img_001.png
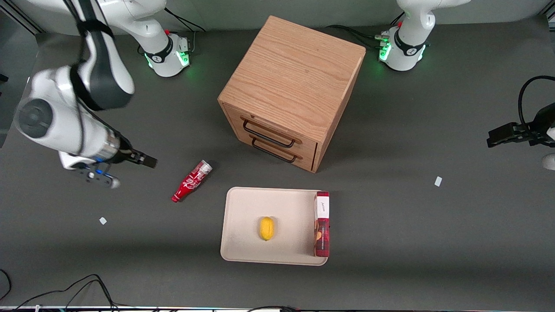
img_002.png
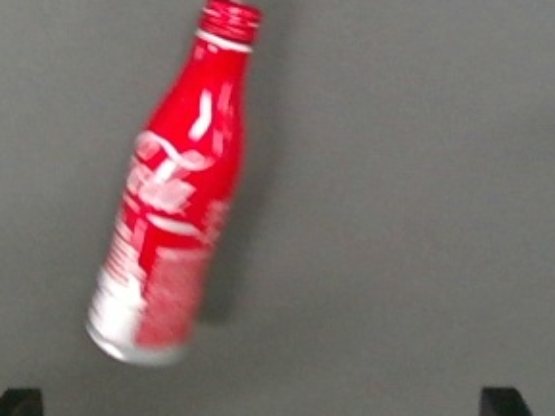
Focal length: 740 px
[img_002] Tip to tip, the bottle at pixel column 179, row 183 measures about 0.188 m.
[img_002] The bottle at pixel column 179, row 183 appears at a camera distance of 0.345 m.
